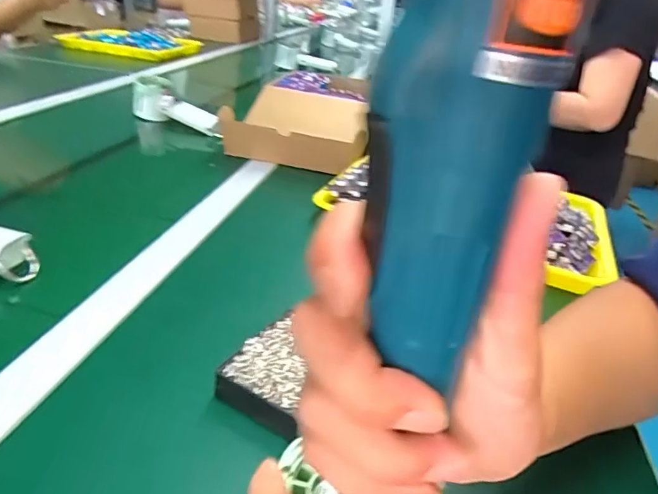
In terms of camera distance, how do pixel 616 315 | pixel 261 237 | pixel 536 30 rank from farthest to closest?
pixel 261 237 → pixel 616 315 → pixel 536 30

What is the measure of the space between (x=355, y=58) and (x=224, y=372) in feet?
5.999

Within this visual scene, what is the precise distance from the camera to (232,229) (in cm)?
53.0

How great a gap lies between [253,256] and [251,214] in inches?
2.13

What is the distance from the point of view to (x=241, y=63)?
5.374ft

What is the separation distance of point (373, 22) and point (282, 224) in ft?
8.122

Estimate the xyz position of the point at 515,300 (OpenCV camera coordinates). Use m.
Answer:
(0.053, 0.015, 0.137)

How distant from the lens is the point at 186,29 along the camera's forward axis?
190.5 centimetres

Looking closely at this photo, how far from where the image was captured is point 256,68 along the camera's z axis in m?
1.657

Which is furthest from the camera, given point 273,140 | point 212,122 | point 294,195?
point 212,122

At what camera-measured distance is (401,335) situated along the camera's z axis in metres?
0.143

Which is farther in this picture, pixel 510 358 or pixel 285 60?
pixel 285 60

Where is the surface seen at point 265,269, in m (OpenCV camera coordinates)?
(-0.069, 0.024, 0.528)

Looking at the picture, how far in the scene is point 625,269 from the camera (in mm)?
339

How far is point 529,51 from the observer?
97 millimetres

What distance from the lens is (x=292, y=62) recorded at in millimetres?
1436

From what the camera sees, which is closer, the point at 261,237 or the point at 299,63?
the point at 261,237

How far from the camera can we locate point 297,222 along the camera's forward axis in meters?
0.583

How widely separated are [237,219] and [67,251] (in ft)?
1.393

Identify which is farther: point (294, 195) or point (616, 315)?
point (294, 195)

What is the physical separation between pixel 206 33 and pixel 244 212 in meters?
1.556

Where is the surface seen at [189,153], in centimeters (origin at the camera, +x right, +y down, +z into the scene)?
(-25.3, -16.9, 88.4)

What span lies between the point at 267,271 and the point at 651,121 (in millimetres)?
1612
